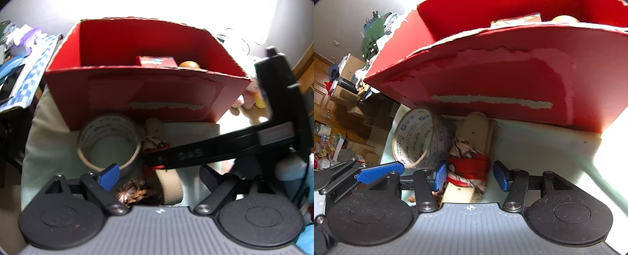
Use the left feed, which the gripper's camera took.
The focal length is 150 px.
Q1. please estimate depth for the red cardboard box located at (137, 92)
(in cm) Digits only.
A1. 18.0

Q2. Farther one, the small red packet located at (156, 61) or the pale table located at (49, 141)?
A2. small red packet

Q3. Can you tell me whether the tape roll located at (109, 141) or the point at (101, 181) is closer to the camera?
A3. point at (101, 181)

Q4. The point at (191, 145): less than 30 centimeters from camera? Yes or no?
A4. yes

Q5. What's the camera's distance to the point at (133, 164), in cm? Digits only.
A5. 17.8

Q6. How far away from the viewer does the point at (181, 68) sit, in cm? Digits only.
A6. 16.0

